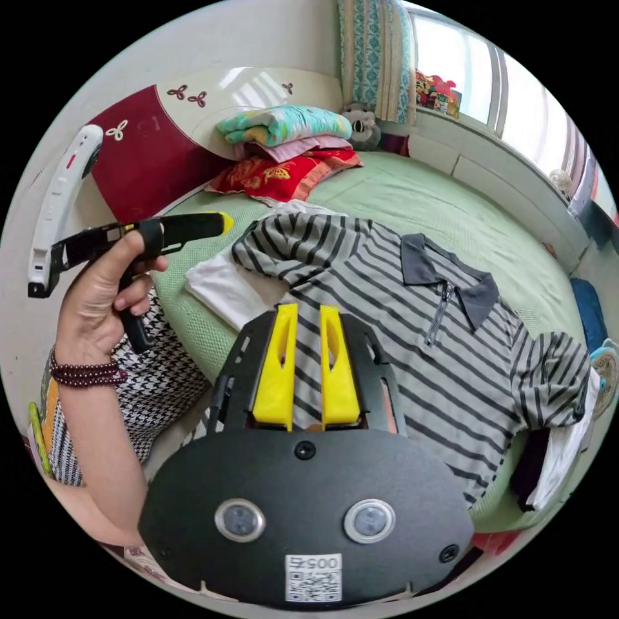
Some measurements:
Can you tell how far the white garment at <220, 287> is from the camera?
The white garment at <220, 287> is at a depth of 13.0 inches.

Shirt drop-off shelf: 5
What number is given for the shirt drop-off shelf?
Shelf 5

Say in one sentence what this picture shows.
A fisheye view shows a gripper with yellow fingers over a bed where a striped short-sleeved shirt is laid out, while a person holds another gripper device on the left.

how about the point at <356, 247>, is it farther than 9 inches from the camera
yes

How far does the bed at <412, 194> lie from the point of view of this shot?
The depth at the bed at <412, 194> is 21.6 inches.

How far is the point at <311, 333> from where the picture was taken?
The image puts the point at <311, 333> at a depth of 10.9 inches.

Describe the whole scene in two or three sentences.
A bedroom is seen through a round fisheye lens, with a grey and black striped collared shirt spread on a bed with a light green cover. Folded bedding and a red pillow sit near the headboard, and a window with a patterned curtain is on the right. A person wearing a beaded bracelet holds a black and white device on the left, and a black gripper with yellow fingers is in the foreground.

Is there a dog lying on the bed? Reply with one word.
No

